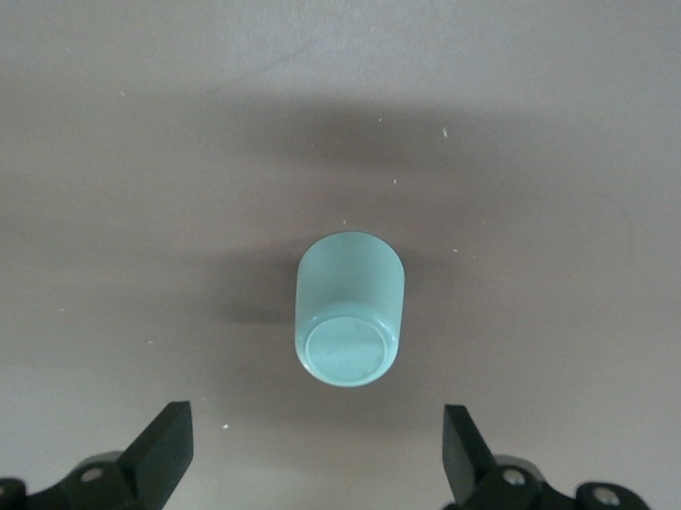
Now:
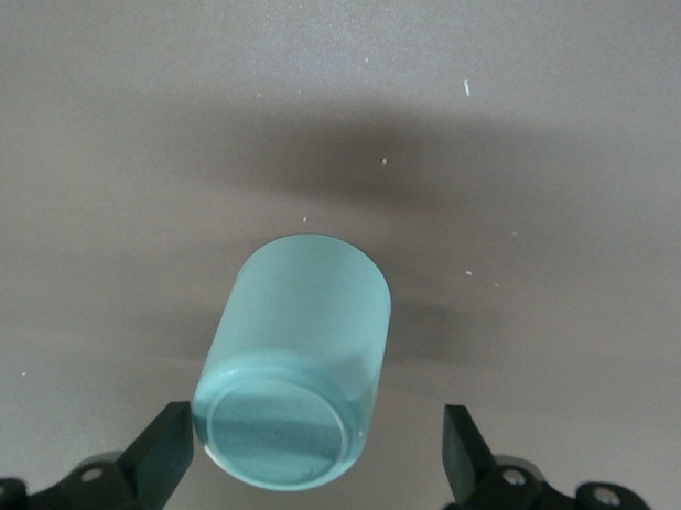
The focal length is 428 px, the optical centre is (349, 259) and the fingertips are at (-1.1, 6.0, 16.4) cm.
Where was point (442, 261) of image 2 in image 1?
[437, 244]
